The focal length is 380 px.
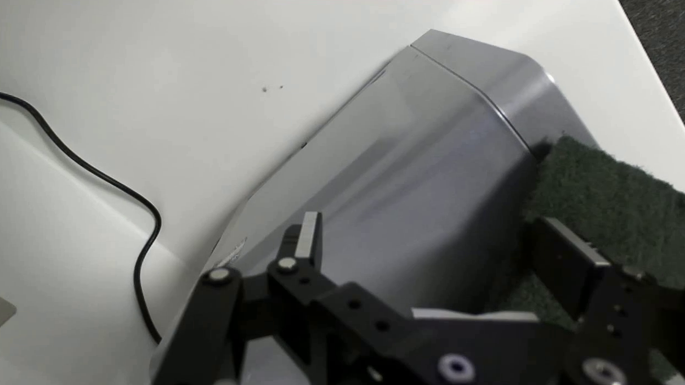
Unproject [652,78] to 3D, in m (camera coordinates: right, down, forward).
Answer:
(0.321, -0.119, 0.394)

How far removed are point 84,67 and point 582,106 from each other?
0.53 meters

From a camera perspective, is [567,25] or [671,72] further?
[671,72]

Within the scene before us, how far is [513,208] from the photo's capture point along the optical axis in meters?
0.17

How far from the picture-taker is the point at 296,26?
1.237 ft

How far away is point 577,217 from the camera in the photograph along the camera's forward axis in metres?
0.16

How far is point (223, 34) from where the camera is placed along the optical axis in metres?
0.38

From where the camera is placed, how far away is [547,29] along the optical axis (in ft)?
1.23

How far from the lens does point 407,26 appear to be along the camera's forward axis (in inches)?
14.81

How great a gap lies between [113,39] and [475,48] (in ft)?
1.19

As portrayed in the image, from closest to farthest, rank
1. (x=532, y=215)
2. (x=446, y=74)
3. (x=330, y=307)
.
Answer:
1. (x=330, y=307)
2. (x=532, y=215)
3. (x=446, y=74)

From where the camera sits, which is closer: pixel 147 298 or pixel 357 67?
pixel 357 67

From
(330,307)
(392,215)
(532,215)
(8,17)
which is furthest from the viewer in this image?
(8,17)

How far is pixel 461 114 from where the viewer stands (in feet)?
0.54

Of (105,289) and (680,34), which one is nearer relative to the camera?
(105,289)

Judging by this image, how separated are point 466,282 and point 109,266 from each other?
407 mm

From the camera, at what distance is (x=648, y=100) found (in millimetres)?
404

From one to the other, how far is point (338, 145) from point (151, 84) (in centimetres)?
25.7

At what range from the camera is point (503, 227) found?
0.584ft

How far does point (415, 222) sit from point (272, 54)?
0.28 metres

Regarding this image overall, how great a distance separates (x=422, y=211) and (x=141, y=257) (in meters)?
0.41

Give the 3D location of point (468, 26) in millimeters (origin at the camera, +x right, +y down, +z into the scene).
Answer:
(125, -166, 375)

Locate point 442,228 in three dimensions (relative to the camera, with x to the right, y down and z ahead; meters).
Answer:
(0.048, 0.018, 0.181)
